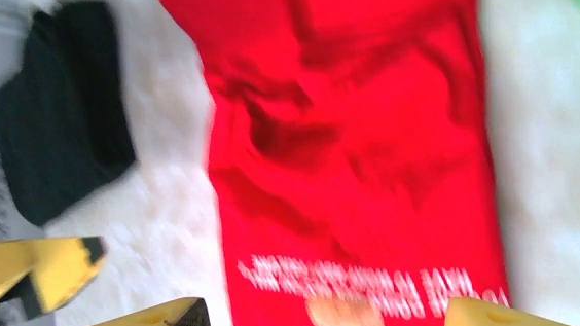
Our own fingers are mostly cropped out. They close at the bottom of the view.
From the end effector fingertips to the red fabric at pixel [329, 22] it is 0.223m.
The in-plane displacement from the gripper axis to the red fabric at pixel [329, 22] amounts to 0.004m to the right and 0.041m up.
